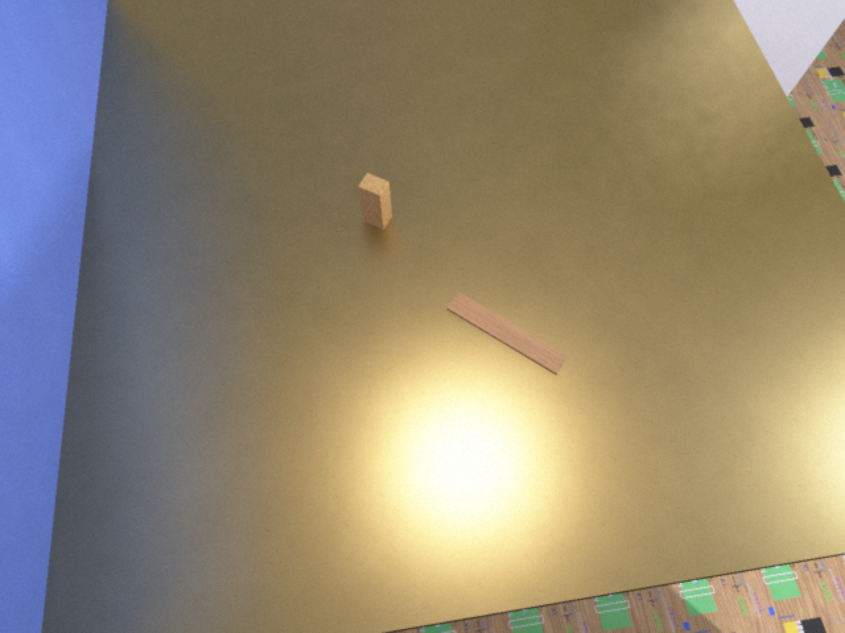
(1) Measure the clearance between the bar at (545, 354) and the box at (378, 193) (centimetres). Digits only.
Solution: 15.1
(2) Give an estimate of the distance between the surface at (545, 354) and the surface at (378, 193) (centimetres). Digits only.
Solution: 31.0
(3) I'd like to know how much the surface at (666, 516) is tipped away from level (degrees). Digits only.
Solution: 0
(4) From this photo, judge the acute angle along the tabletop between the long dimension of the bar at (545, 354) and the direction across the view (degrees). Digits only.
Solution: 34
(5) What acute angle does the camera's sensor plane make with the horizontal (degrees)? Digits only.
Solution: 25
